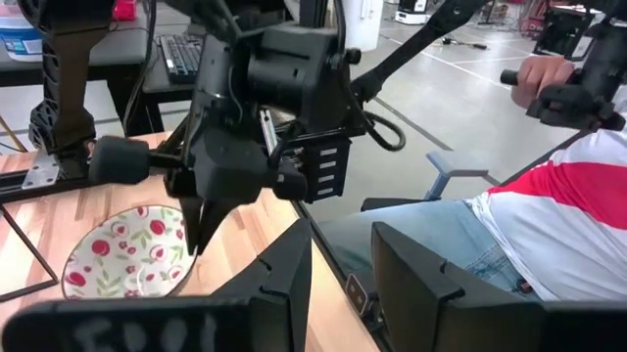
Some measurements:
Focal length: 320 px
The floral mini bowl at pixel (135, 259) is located 0.314 meters from the end effector's fingertips.
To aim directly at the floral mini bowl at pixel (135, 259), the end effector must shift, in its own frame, down.
